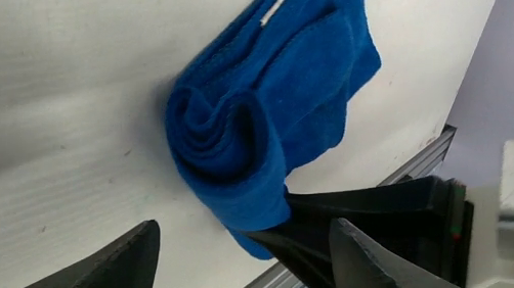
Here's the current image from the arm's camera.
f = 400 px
The blue towel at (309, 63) is positioned to the gripper's right.
For the fingertips to be even with the blue towel, the arm must advance 12.9 centimeters.
